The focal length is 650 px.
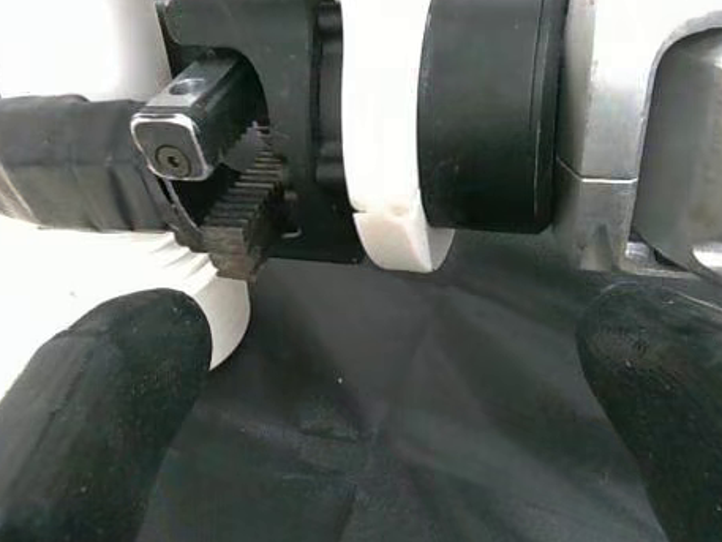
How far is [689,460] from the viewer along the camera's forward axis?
0.072 metres

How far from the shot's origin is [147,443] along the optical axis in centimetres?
7.4

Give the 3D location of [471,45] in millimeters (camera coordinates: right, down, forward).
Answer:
(15, -31, 89)

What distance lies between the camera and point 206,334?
98 millimetres

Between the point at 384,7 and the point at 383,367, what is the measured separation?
0.438ft

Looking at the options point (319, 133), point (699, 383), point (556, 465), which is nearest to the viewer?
point (699, 383)

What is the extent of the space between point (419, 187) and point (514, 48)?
27 millimetres

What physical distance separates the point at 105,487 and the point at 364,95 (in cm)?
6.1

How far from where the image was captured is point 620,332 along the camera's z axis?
0.089m

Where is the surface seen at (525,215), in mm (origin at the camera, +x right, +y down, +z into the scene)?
(24, -8, 96)

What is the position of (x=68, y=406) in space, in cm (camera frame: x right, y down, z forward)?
(-3.0, 1.4, 6.4)

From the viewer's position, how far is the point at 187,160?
9.7 cm

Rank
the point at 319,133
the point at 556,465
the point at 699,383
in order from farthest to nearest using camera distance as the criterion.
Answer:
the point at 556,465 → the point at 319,133 → the point at 699,383

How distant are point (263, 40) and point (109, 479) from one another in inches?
2.64

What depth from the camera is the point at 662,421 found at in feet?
0.255

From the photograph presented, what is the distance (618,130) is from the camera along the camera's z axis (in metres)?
0.093

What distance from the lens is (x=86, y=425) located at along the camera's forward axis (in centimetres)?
6.4

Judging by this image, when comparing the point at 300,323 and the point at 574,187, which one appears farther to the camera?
the point at 300,323

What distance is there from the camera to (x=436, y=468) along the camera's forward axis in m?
0.184

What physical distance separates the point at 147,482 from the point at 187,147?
0.048m

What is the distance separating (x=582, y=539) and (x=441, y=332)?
7.5 centimetres

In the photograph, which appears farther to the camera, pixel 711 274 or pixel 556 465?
pixel 556 465

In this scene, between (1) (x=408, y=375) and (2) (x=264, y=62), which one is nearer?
(2) (x=264, y=62)
